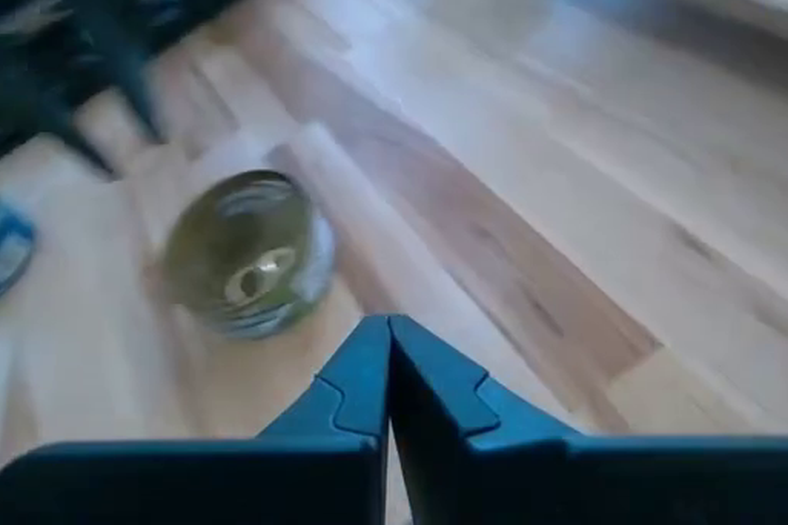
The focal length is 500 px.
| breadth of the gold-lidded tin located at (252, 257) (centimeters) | 8.1 |
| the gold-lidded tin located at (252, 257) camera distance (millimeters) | 272 |
